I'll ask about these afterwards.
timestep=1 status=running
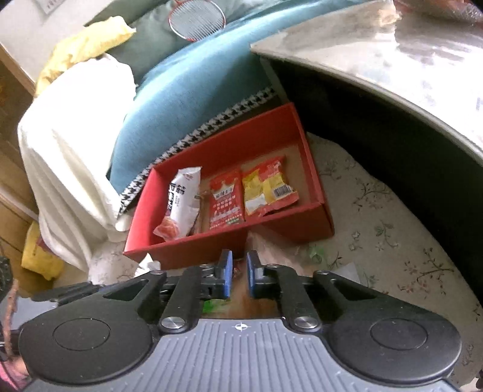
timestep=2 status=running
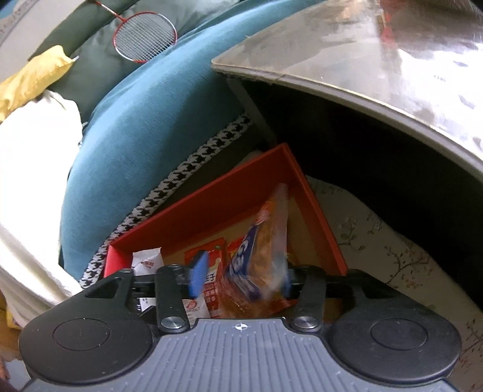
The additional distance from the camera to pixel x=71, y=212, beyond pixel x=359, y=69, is 149 mm.
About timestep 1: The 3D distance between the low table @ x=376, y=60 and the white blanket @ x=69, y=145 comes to 476 mm.
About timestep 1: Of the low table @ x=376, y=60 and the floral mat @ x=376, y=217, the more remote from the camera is the floral mat.
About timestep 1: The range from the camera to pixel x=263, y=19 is 446 mm.
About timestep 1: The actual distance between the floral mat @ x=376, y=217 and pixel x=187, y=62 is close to 528 mm.
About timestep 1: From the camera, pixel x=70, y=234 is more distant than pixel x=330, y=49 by 254 mm.
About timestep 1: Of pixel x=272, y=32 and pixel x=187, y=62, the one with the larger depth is pixel x=187, y=62.
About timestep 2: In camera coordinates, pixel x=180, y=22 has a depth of 564 mm.
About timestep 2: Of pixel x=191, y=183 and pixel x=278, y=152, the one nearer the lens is pixel x=278, y=152.
